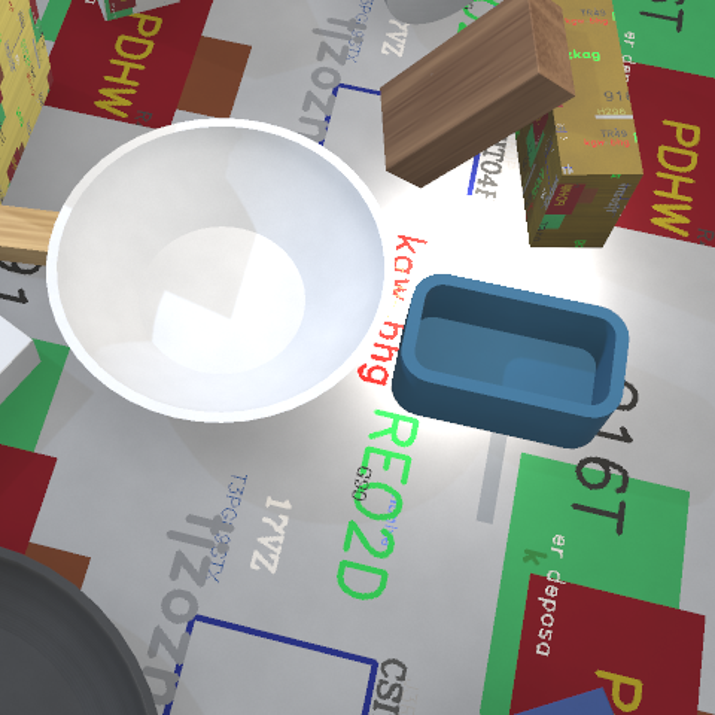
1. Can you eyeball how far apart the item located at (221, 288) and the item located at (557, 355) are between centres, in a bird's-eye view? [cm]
14
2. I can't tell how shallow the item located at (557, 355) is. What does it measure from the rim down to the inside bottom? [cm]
3
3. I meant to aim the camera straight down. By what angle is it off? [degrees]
26
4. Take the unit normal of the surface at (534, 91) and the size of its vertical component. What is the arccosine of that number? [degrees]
90
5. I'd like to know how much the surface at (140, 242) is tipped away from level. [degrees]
41
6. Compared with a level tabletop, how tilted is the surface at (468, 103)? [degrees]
52
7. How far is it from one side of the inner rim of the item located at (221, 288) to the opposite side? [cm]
15
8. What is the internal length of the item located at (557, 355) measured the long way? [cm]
9
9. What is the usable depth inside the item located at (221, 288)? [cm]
4
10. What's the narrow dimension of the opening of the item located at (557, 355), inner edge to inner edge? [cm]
4
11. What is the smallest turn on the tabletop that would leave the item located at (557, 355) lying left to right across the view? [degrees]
11
